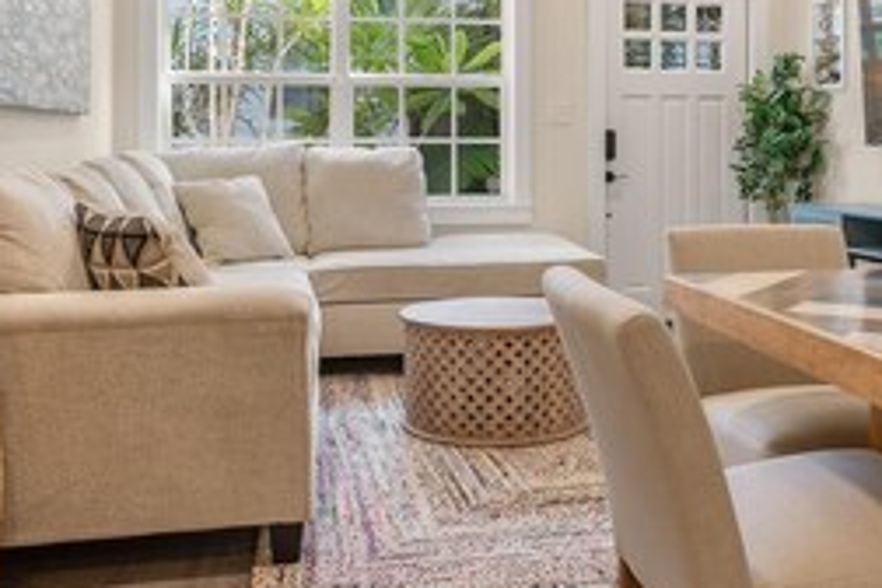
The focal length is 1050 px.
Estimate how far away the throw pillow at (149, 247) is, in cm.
267.2
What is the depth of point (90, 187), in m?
3.483
